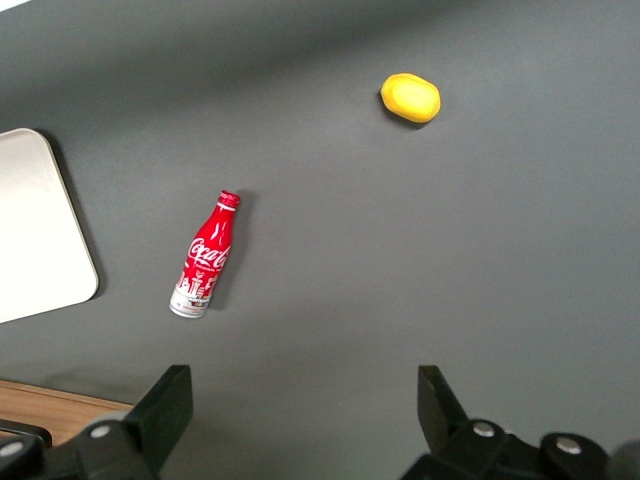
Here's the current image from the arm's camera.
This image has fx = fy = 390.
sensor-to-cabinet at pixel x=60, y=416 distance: 603 mm
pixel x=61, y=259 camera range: 595 mm
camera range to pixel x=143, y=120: 557 mm
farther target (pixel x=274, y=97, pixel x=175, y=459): Pixel x=175, y=459
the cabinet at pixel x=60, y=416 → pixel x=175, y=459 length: 194 mm
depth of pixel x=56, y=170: 572 mm
